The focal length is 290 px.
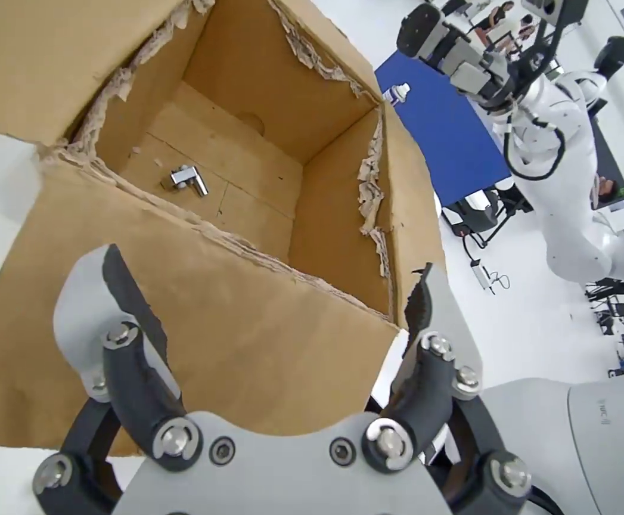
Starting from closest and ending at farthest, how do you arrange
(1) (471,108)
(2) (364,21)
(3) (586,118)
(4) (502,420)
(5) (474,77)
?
(5) (474,77) → (3) (586,118) → (4) (502,420) → (1) (471,108) → (2) (364,21)

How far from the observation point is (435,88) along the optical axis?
1024mm

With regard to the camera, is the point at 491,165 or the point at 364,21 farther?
the point at 364,21

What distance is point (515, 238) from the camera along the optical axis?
12.740 feet

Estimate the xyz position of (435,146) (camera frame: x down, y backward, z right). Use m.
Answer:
(-0.423, -1.118, 0.469)

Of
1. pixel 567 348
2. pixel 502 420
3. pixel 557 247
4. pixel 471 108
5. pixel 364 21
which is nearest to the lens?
pixel 502 420

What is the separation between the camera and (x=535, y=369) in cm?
295.8

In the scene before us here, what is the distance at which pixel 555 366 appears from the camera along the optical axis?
11.123 feet

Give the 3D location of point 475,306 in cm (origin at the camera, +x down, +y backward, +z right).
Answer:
(40.0, -247.0, 134.3)

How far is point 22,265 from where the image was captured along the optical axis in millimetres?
95

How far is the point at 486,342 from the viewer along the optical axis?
7.884 feet

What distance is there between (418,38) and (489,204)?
2.534 meters

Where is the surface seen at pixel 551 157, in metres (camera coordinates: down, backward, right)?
(-0.143, -0.423, 0.345)

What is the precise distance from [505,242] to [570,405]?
367.5cm

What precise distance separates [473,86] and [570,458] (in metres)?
0.486

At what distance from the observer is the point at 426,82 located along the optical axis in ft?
3.370

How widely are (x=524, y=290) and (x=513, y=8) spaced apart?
227.12 inches

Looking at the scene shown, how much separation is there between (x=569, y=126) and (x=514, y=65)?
4.69 inches

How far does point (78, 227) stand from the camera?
0.104m

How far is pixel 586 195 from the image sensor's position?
1.480ft

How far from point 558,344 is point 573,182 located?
14.341ft

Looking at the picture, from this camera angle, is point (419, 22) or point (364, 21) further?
point (364, 21)
